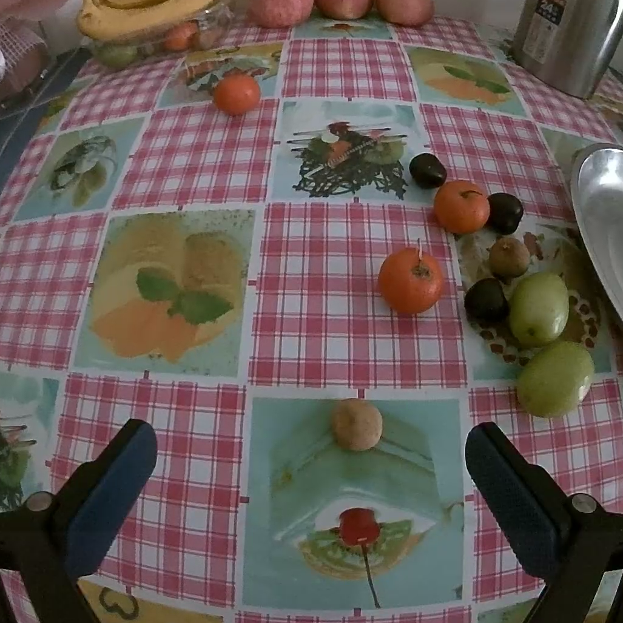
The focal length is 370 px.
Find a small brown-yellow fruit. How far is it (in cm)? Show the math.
Position in the image: (356, 421)
Edges: (356, 398), (356, 451)
Size in the image = 451 − 398 = 53 px
Physical size ≈ 2.6 cm
Distance from the camera = focal length × physical size / size in the image = 370 × 2.6 / 53 = 18.2 cm
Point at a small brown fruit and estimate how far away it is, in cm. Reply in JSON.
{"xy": [508, 254], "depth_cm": 19.9}
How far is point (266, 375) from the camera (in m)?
0.20
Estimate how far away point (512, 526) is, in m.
0.07
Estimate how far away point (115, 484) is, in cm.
7.5
